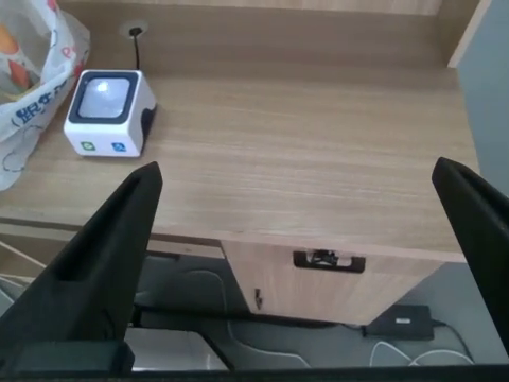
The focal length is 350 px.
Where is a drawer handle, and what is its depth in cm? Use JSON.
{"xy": [322, 261], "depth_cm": 50.1}
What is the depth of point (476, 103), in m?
1.514
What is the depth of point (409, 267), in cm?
53.1
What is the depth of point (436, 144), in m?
0.505
